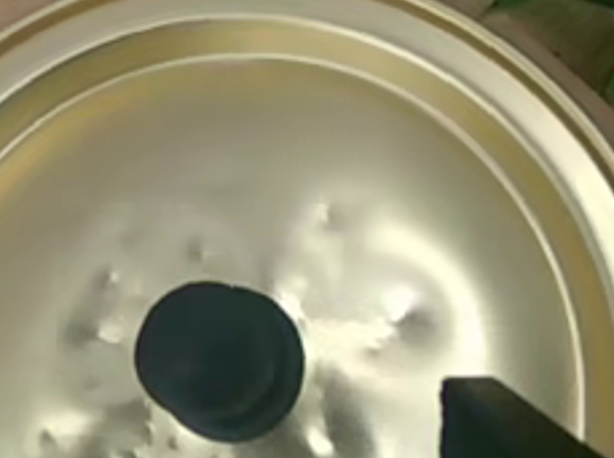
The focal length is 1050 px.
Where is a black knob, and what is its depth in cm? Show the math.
Position in the image: (218, 360)
Edge pixels: (178, 416), (266, 298)
Apparent span = √((266 − 178)² + (416 − 298)²) = 147 px
Real span ≈ 2.4 cm
Distance from the camera = focal length × real span ÷ apparent span = 1050 × 2.4 ÷ 147 = 17.1 cm
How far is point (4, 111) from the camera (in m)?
0.216
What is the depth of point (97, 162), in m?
0.215
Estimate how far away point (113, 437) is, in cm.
19.3
